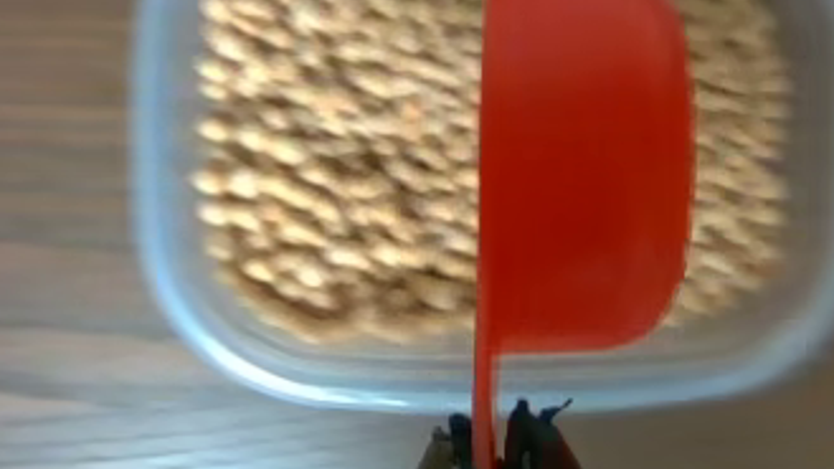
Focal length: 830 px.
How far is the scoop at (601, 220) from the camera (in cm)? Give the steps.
Actual size ≈ 2.9 cm
Endpoints: (479, 218), (687, 223)
Size in the image = √((687 - 479)² + (223 - 218)²) = 208 px
Depth = focal length × actual size / size in the image = 830 × 2.9 / 208 = 11.6 cm
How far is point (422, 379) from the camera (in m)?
0.180
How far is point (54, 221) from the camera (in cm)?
23.4
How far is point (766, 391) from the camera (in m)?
0.267
